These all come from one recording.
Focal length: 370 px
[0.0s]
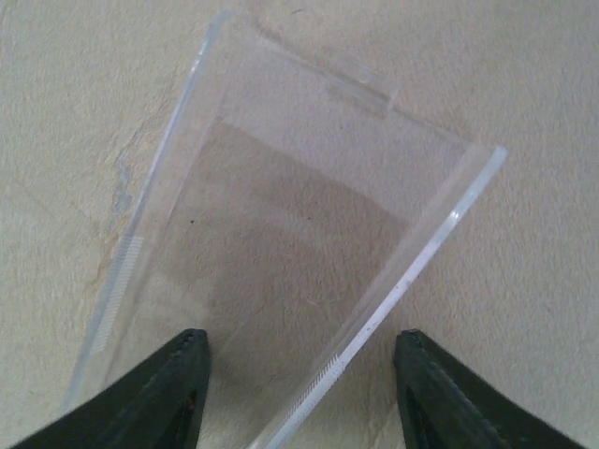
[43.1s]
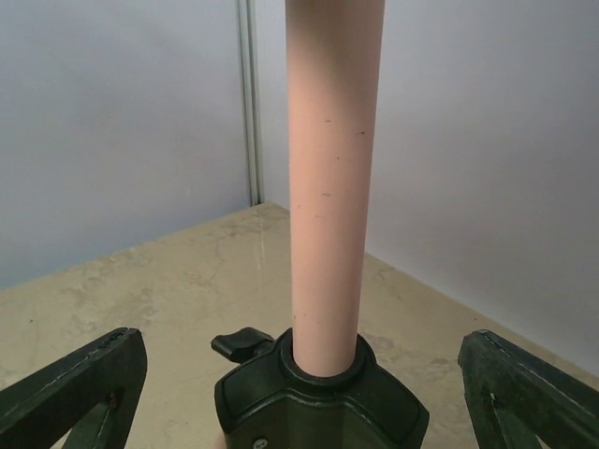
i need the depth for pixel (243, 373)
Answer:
~4.3 inches
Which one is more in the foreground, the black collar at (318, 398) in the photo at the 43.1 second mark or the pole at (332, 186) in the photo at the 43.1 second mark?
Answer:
the pole
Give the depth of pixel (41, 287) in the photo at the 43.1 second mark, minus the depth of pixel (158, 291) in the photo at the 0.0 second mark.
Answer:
19.7 inches
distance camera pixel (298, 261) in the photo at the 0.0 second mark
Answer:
~4.0 inches
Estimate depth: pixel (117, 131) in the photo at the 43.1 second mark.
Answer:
~26.5 inches
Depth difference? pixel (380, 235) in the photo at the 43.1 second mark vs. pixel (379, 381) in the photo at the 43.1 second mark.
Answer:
~21.7 inches
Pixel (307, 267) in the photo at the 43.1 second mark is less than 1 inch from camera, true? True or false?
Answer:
false
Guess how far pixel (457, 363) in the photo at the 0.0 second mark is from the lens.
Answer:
~2.8 inches
